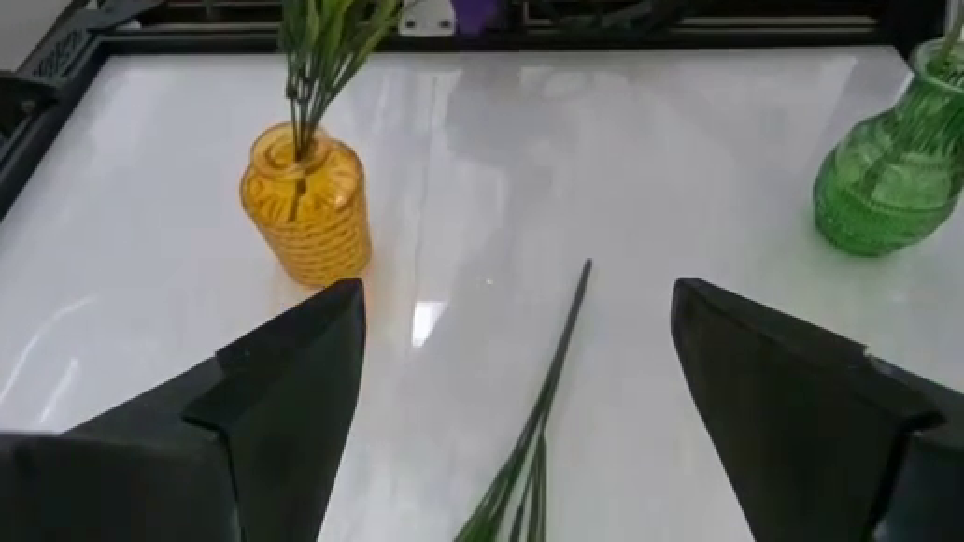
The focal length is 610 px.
1. In photo terms, if a rope tied to the green vase at (893, 174) is pulled rightwards, does the green vase at (893, 174) move away from the centre or toward the centre?
away from the centre
2. Does moving the green vase at (893, 174) a short way to the right in the image take it farther from the yellow vase at (303, 195)?
yes
